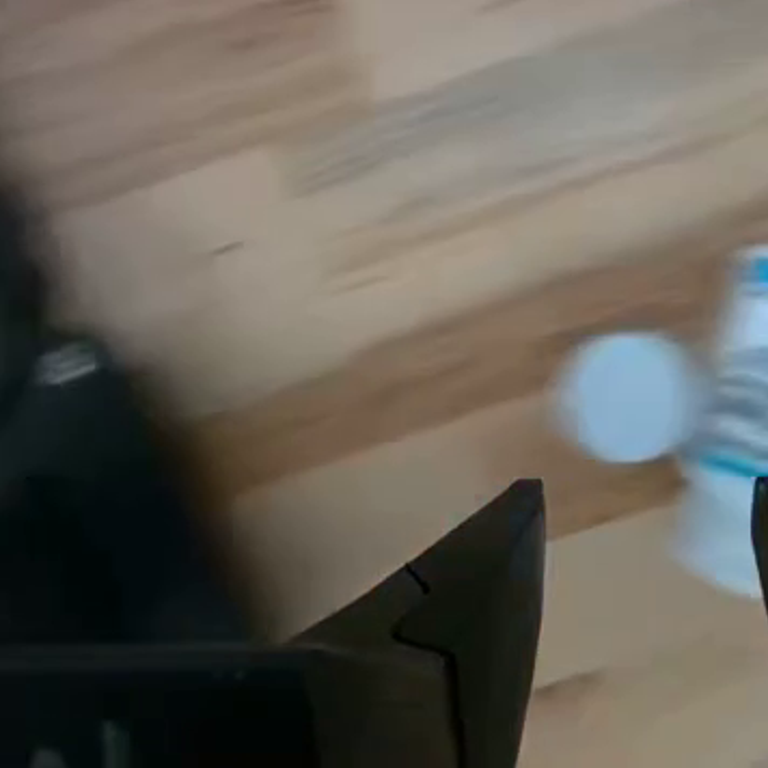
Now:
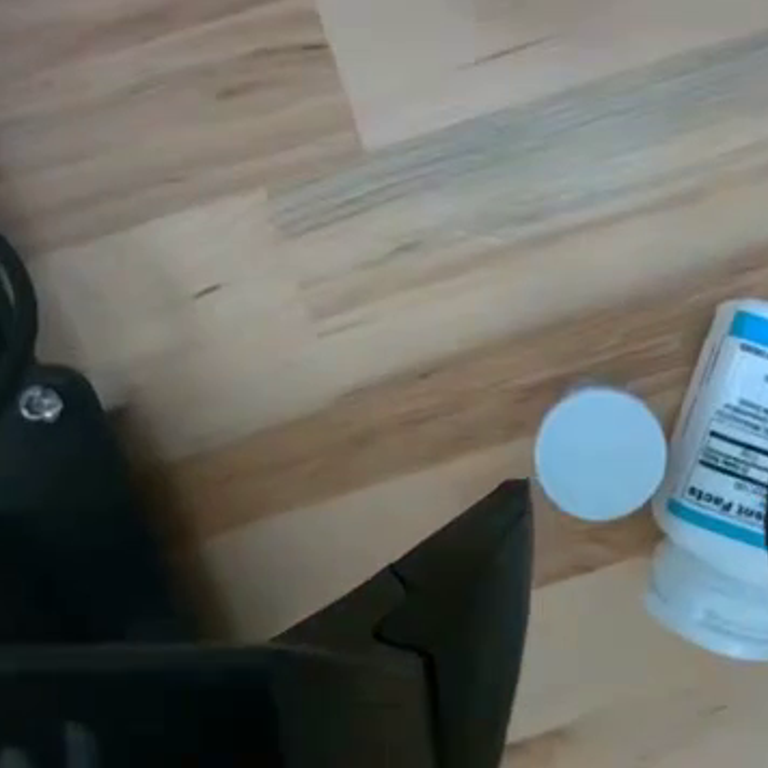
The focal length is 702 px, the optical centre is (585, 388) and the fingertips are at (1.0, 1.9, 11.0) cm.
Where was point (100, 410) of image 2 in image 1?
[119, 374]
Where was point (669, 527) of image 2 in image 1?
[693, 474]
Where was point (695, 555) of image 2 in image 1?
[720, 500]
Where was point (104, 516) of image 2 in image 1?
[133, 476]
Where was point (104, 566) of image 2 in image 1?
[137, 525]
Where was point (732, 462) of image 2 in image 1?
[757, 407]
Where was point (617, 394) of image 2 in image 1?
[644, 340]
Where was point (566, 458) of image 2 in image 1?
[589, 408]
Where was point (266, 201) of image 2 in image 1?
[278, 158]
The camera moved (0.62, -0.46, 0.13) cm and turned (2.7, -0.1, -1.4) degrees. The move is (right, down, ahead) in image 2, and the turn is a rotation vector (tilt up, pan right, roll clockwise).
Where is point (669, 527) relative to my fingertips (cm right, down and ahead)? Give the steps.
Same point in image 1: (693, 474)
Lens distortion: small
Corrected for the turn = (693, 474) rotated by (-2.7, 0.1, 1.4) degrees = (692, 510)
Disparity in x = 692 - 669 = 23 px
Pixels from centre = 692 - 585 = 107 px
Depth = (focal length * move right - pixels from centre * move ahead) / disparity = (702 * 0.62 - 107 * 0.13) / 23 = (435.24 - 13.91) / 23 = 421.33 / 23 = 18.3 cm
Right of the camera = (x - centre x) * depth / focal length = (669 - 585) * 18.3 / 702 = 2.2 cm
Down from the camera = (y - centre y) * depth / focal length = (527 - 388) * 18.3 / 702 = 3.6 cm
From the fingertips = (right, down, depth) - fingertips = (2.2, 3.6, 18.3) - (1.0, 1.9, 11.0) = (1.2, 1.7, 7.3) cm
Between the fingers? no
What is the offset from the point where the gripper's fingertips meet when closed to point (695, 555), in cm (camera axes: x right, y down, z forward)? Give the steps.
Same point in image 1: (720, 500)
Lens distortion: small
Corrected for the turn = (720, 500) rotated by (-2.7, 0.1, 1.4) degrees = (719, 538)
Disparity in x = 719 - 695 = 24 px
Pixels from centre = 719 - 585 = 134 px
Depth = (focal length * move right - pixels from centre * move ahead) / disparity = (702 * 0.62 - 134 * 0.13) / 24 = (435.24 - 17.42) / 24 = 417.82 / 24 = 17.4 cm
Right of the camera = (x - centre x) * depth / focal length = (695 - 585) * 17.4 / 702 = 2.7 cm
Down from the camera = (y - centre y) * depth / focal length = (555 - 388) * 17.4 / 702 = 4.1 cm
From the fingertips = (right, down, depth) - fingertips = (2.7, 4.1, 17.4) - (1.0, 1.9, 11.0) = (1.7, 2.2, 6.4) cm
Between the fingers? no
